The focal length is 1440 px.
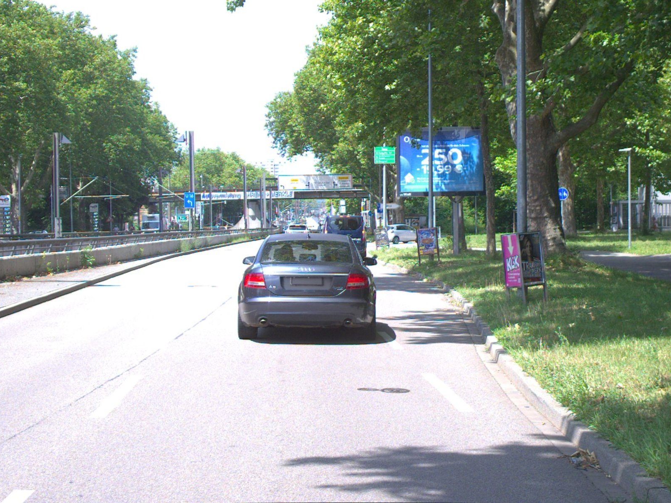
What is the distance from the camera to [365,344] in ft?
63.0

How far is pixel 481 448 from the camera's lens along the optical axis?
10.2 metres

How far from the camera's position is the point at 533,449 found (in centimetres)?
1010

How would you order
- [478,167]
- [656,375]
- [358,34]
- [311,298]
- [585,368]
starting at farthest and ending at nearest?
[478,167] → [358,34] → [311,298] → [585,368] → [656,375]

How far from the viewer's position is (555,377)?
13310 mm

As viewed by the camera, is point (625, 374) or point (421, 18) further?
point (421, 18)

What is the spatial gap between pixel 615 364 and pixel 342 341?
247 inches

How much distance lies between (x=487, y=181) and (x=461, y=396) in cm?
4582

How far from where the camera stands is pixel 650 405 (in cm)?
1107

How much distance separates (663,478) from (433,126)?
154 ft

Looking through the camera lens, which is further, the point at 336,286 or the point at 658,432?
the point at 336,286

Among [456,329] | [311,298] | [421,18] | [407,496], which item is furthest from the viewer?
[421,18]

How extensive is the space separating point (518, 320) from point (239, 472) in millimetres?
12420

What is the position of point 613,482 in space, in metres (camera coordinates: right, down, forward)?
(1.73, 1.43, 8.95)

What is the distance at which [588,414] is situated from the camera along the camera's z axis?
10.7 meters

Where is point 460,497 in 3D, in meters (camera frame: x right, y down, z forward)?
(0.73, 1.42, 8.37)

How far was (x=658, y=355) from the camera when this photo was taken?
1456 centimetres

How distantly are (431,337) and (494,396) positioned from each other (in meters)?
7.26

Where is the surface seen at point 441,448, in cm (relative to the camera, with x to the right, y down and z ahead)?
(75, 138, 1013)

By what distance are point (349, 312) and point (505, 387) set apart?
4.02 metres

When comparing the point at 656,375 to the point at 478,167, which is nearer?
the point at 656,375

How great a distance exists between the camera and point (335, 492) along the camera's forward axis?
8413mm

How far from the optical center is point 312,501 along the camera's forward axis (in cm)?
820
